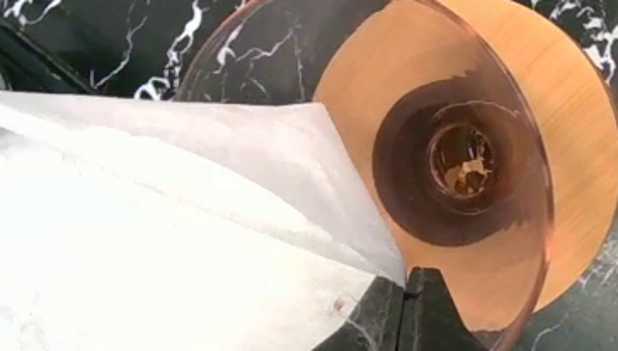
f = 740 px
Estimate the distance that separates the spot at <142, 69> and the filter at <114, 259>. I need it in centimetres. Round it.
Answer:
37 centimetres
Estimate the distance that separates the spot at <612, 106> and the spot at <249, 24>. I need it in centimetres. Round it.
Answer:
12 centimetres
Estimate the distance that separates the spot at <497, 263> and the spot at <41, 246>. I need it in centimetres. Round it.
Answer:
14 centimetres
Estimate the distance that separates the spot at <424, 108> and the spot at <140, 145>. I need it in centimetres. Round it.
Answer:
13 centimetres
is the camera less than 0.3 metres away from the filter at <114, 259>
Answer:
yep
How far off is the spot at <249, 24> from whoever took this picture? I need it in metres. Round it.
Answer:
0.21 metres
